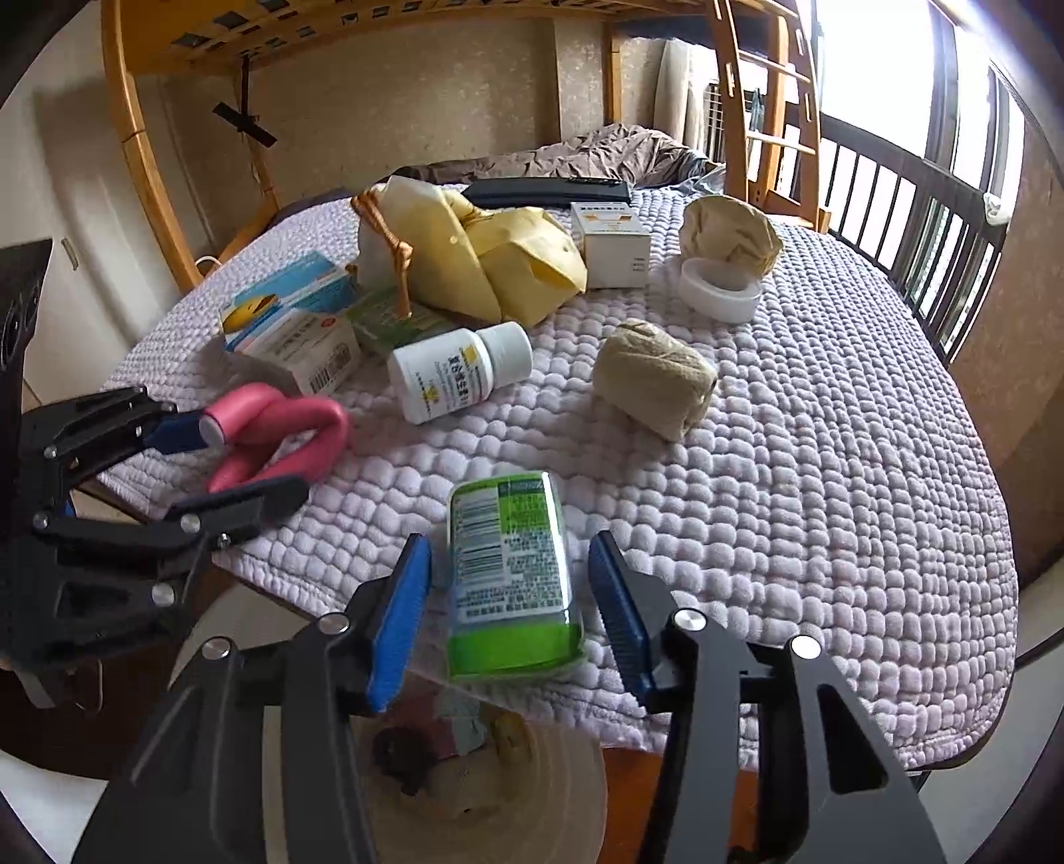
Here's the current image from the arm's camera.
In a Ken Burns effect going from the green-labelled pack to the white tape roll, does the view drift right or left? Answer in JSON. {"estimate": "right"}
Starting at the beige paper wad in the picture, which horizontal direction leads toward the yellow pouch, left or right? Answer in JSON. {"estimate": "left"}
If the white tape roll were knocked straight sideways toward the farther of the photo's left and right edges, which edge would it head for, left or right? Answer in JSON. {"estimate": "left"}
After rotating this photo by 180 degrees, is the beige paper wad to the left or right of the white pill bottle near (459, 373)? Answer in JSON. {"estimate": "left"}
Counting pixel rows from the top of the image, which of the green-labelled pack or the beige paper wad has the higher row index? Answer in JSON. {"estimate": "the green-labelled pack"}
